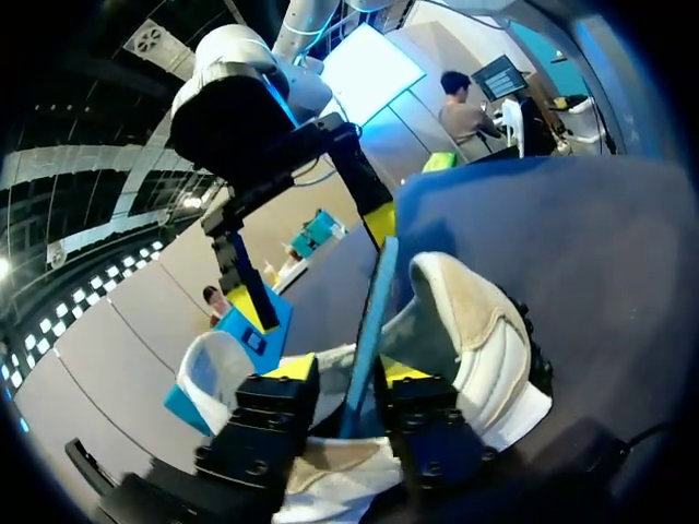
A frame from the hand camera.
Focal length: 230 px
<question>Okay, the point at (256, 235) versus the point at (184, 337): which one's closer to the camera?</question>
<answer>The point at (184, 337).</answer>
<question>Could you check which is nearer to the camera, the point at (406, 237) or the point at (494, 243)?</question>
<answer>The point at (494, 243).</answer>
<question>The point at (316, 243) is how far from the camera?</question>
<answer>Approx. 5.4 ft.</answer>
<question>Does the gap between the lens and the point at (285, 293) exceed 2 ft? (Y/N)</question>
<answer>Y.</answer>
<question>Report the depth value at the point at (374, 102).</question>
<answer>Approx. 4.7 ft.</answer>
